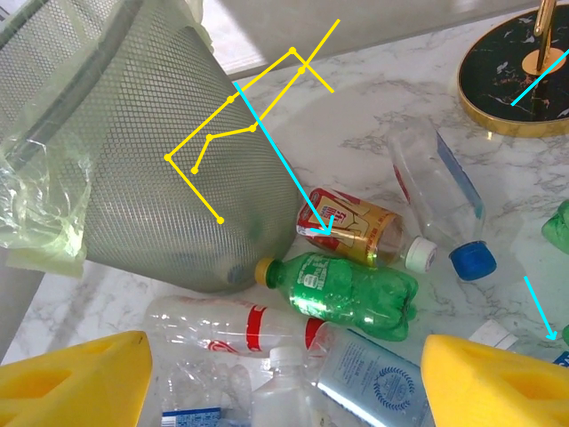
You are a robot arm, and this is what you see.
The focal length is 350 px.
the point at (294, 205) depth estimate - 413 millimetres
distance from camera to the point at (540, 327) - 273 millimetres
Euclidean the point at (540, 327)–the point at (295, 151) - 331 millimetres
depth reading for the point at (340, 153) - 443 millimetres
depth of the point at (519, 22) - 379 millimetres
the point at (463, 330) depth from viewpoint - 297 millimetres
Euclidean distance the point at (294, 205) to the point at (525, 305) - 242 millimetres
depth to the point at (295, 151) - 481 millimetres
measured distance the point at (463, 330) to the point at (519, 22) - 337 millimetres
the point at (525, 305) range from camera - 284 millimetres
